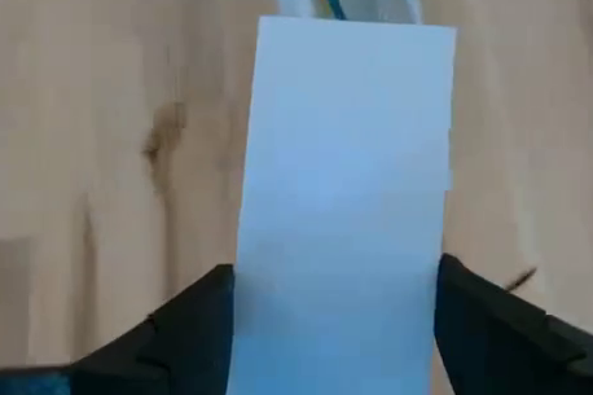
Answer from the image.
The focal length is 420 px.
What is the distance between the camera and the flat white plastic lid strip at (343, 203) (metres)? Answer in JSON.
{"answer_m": 0.094}

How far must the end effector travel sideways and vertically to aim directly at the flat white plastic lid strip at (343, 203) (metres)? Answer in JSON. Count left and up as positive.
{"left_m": 0.000, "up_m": 0.025}

